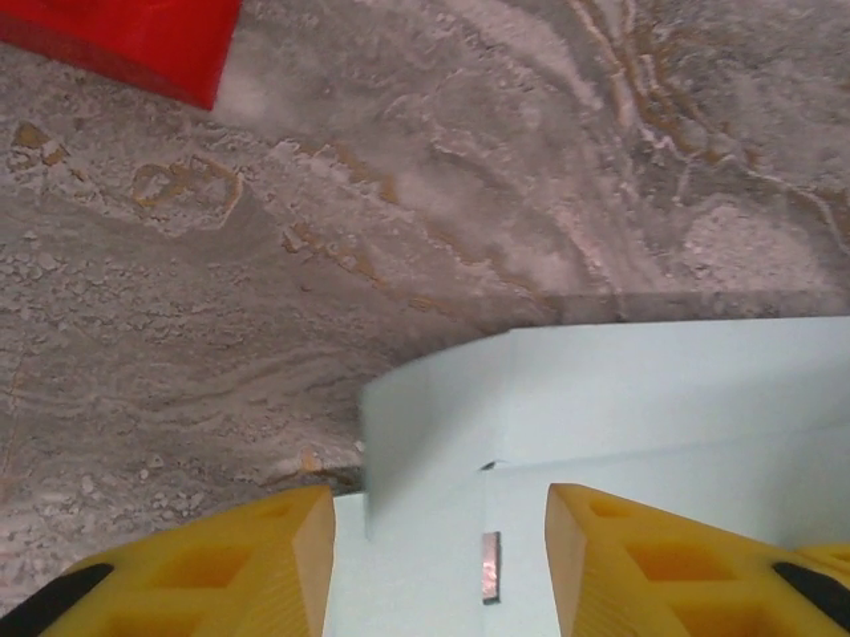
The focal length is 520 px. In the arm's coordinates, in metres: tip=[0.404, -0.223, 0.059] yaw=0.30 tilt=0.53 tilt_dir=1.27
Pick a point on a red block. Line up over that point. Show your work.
Red block: pixel (164, 47)
Spot straight below the gripper: (391, 457)
Gap right in the image ≈ -0.047 m
Gap up in the image ≈ 0.086 m
Image right, in the arm's axes = (cos(yaw), sin(yaw)) = (cos(0.30), sin(0.30)) = (0.955, 0.296)
Image up, in the arm's axes = (-sin(yaw), cos(yaw)) = (-0.296, 0.955)
Move = gap right × image right + gap up × image up = -0.047 × (0.955, 0.296) + 0.086 × (-0.296, 0.955) = (-0.070, 0.068) m
New position = tip + move = (0.404, -0.223) + (-0.070, 0.068) = (0.334, -0.155) m
Length of the move = √((-0.070)² + 0.068²) = 0.098 m
Already lined up (within 0.02 m)? 0.098 ≥ 0.02, so no
